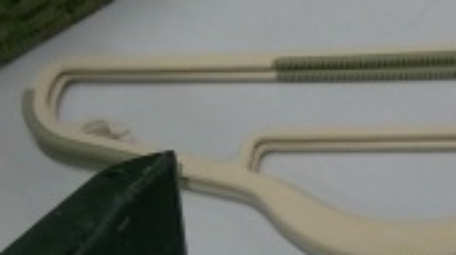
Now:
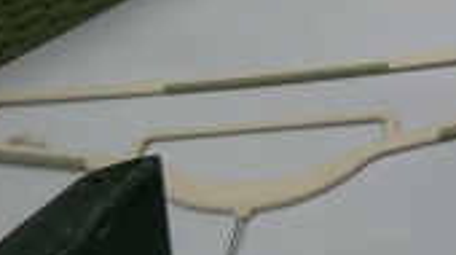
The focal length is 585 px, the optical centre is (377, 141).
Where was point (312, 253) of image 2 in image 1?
out of view
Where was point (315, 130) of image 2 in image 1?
out of view
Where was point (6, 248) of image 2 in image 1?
on the gripper
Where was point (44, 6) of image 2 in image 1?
out of view
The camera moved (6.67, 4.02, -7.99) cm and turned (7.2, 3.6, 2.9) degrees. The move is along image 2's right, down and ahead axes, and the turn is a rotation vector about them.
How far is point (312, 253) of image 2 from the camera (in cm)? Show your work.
Same point in image 1: out of view, so can't triangulate
Estimated depth: about 26.6 cm
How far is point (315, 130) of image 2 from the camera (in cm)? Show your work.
Same point in image 1: out of view, so can't triangulate
Estimated depth: about 33.6 cm
